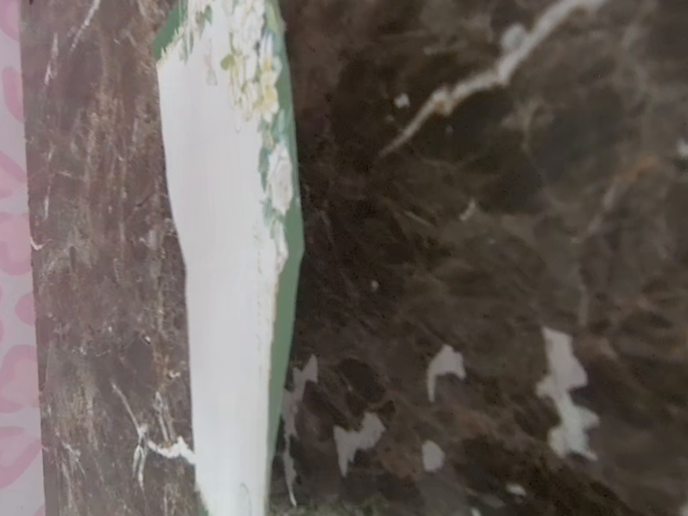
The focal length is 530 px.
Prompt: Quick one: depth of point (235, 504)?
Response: Approx. 0.172 metres.

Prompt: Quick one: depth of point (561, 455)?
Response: Approx. 0.100 metres.

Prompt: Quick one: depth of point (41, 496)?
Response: Approx. 0.477 metres.

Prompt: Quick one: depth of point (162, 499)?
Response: Approx. 0.227 metres.

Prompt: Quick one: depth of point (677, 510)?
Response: Approx. 0.089 metres.

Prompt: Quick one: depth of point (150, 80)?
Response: Approx. 0.221 metres.

